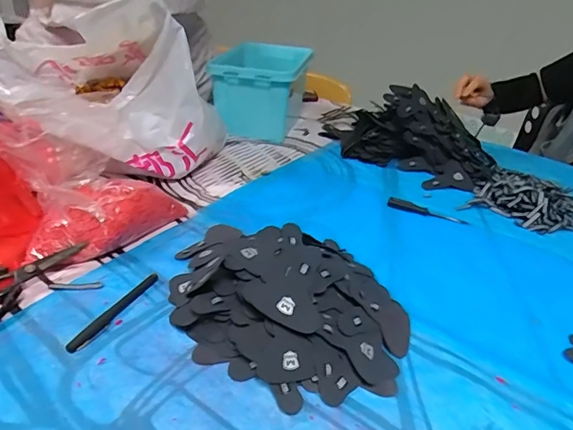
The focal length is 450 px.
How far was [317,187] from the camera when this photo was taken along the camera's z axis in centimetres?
85.9

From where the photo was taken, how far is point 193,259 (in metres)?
0.641

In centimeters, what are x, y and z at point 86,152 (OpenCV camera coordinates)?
(-35.0, -10.9, 79.3)

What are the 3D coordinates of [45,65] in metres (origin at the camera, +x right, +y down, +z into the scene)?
(-0.537, -0.333, 1.006)

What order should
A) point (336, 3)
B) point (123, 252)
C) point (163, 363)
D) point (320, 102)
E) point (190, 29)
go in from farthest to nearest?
point (336, 3)
point (320, 102)
point (190, 29)
point (123, 252)
point (163, 363)

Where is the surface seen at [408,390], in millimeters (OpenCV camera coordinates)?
(128, 185, 475)

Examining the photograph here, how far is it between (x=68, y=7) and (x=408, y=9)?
1.331m

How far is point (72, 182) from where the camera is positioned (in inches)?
30.66

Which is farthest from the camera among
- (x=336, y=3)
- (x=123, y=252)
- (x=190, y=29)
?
(x=336, y=3)

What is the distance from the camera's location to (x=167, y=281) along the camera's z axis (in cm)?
61.1

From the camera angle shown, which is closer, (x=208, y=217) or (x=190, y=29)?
(x=208, y=217)

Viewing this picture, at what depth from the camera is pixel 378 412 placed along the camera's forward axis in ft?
1.487

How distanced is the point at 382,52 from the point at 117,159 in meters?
1.490

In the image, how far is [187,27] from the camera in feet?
3.552

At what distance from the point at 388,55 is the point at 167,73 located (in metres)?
1.412

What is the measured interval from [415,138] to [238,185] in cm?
37.6

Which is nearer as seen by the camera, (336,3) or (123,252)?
(123,252)

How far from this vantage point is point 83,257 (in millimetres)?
638

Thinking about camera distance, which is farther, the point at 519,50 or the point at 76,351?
the point at 519,50

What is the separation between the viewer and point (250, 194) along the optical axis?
83.2 cm

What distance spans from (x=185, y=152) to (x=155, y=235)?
21.0 centimetres

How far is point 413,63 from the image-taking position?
6.729 feet

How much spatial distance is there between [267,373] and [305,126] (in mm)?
829
